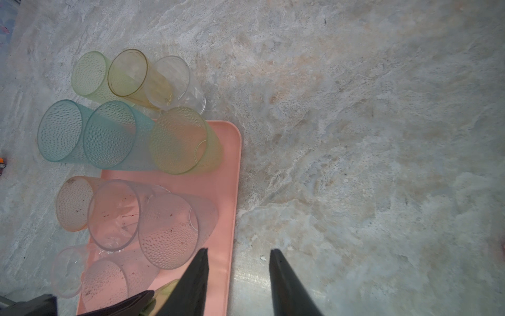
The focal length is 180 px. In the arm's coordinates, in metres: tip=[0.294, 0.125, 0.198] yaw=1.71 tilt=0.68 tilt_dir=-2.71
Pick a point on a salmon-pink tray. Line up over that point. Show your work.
Salmon-pink tray: at (216, 186)
Going straight down, the gripper lands at: (265, 215)
Gap right in the image ~ -0.079 m
Gap up in the image ~ 0.043 m
Image right, in the arm's axes = (cos(yaw), sin(yaw)) = (cos(1.71), sin(1.71)) = (-0.139, 0.990)
Image up, in the arm's axes = (-sin(yaw), cos(yaw)) = (-0.990, -0.139)
Move = gap right * image right + gap up * image up = -0.079 * (-0.139, 0.990) + 0.043 * (-0.990, -0.139) = (-0.032, -0.084) m
New position = tip + move = (0.294, 0.125) + (-0.032, -0.084) = (0.262, 0.041) m
Length of the move = sqrt((-0.032)**2 + (-0.084)**2) = 0.090 m
Lined up to begin with (within 0.02 m)? 0.090 >= 0.02, so no
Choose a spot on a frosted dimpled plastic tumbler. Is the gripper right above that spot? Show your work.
Frosted dimpled plastic tumbler: at (65, 116)
Going straight down, the gripper lands at: (265, 215)
Gap right in the image ~ -0.250 m
Gap up in the image ~ 0.128 m
Image right, in the arm's axes = (cos(yaw), sin(yaw)) = (cos(1.71), sin(1.71)) = (-0.139, 0.990)
Image up, in the arm's axes = (-sin(yaw), cos(yaw)) = (-0.990, -0.139)
Move = gap right * image right + gap up * image up = -0.250 * (-0.139, 0.990) + 0.128 * (-0.990, -0.139) = (-0.092, -0.265) m
New position = tip + move = (0.294, 0.125) + (-0.092, -0.265) = (0.202, -0.140) m
Length of the move = sqrt((-0.092)**2 + (-0.265)**2) = 0.281 m
Lined up (within 0.02 m)? 0.281 >= 0.02, so no
